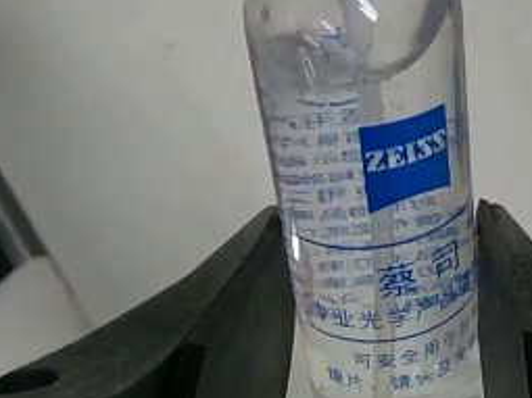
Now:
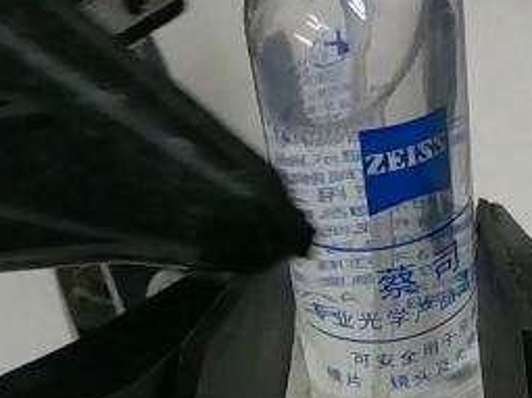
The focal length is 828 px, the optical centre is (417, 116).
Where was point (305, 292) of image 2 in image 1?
moved
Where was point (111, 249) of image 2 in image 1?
moved
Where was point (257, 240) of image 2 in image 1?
on the gripper
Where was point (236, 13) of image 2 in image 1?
out of view
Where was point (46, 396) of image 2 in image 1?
on the gripper
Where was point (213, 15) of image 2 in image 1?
out of view
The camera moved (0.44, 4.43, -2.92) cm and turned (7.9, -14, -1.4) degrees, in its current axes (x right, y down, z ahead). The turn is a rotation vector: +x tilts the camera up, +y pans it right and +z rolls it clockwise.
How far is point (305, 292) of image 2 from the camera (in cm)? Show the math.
Match in image 1: it moved, so can't triangulate
Depth ≈ 13.0 cm
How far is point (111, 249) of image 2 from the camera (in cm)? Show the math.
Match in image 1: it moved, so can't triangulate
Depth ≈ 11.3 cm
